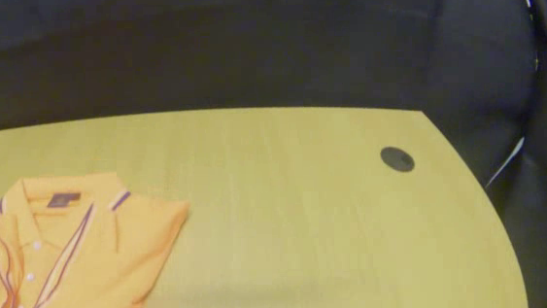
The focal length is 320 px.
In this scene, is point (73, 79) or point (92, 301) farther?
point (73, 79)

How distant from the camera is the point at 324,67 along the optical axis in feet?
1.71

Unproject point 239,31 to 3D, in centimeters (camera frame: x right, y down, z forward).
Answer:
(-3.6, -21.4, 45.3)

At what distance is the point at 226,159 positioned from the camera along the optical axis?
0.42 meters

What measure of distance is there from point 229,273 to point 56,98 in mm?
449

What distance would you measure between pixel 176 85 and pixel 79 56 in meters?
0.17

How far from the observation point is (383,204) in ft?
1.22

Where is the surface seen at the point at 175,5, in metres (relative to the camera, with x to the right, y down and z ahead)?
(-0.120, -0.255, 0.403)

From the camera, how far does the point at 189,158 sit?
413 millimetres

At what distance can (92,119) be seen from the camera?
48.9 cm

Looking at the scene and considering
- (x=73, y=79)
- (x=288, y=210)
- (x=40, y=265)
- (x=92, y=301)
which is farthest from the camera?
(x=73, y=79)

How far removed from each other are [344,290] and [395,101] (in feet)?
1.48

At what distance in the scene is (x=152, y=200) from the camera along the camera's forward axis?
33.4 cm

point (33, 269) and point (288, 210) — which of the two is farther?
point (288, 210)

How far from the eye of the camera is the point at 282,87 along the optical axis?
0.53m

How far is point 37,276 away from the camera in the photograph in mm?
218

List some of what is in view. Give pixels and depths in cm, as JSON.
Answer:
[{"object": "orange shirt", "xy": [31, 290], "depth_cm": 20.3}]

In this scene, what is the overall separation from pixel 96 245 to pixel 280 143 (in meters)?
0.30
